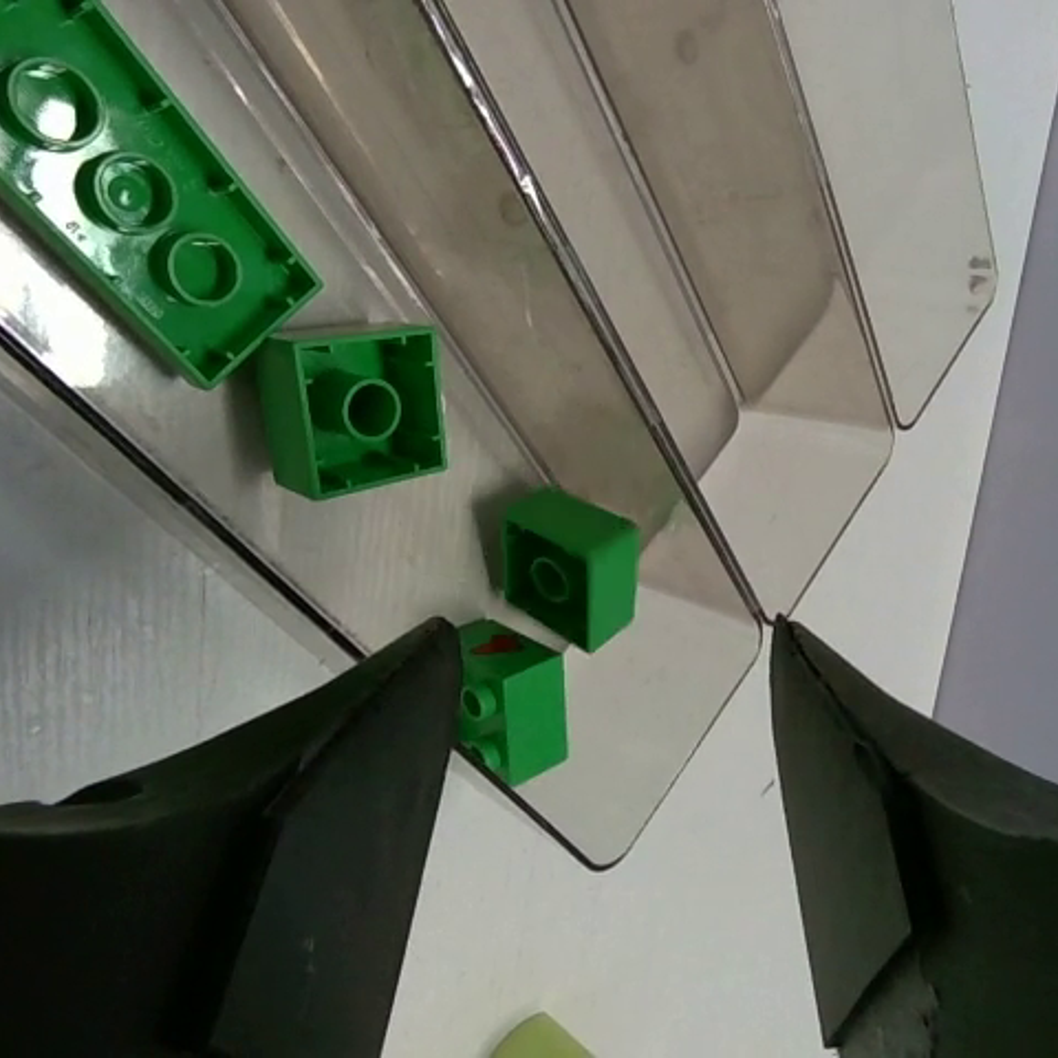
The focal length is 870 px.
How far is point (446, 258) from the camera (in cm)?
20.5
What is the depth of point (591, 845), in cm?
21.4
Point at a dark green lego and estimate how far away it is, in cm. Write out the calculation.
Position in the image: (571, 552)
Edges: (504, 540), (635, 597)
Apparent size = √((635 − 504)² + (597 − 540)²) = 143 px
Actual size ≈ 3.7 cm
Distance = focal length × actual size / apparent size = 870 × 3.7 / 143 = 22.5 cm
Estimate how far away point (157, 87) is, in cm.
14.4
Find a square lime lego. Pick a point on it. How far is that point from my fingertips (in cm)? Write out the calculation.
Where the fingertips would meet: at (612, 638), depth ≈ 14.9 cm
Square lime lego: at (351, 397), depth ≈ 18.2 cm
Forward = object depth − fingertip depth = 18.2 − 14.9 = 3.3 cm
Right of the fingertips ≈ -5.6 cm
Down from the fingertips ≈ -4.7 cm
Straight-line distance = √(forward² + right² + down²) = √(3.3² + (-5.6)² + (-4.7)²) = 8.0 cm
